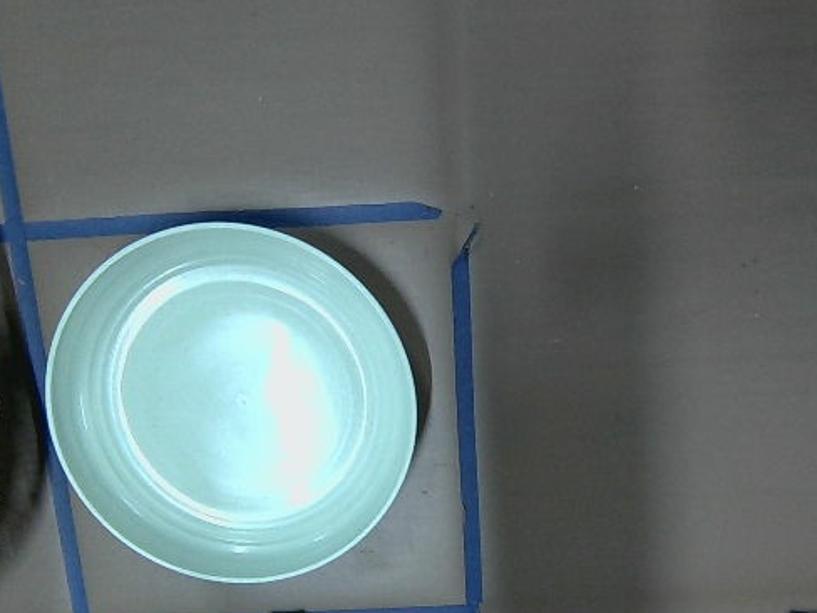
Measure the width of the plate at x=231, y=394 from the image. Measure in millimetres.
Answer: 198 mm.
Please report the distance between the lens and the plate at x=231, y=394. Measure in millimetres.
Answer: 433 mm.
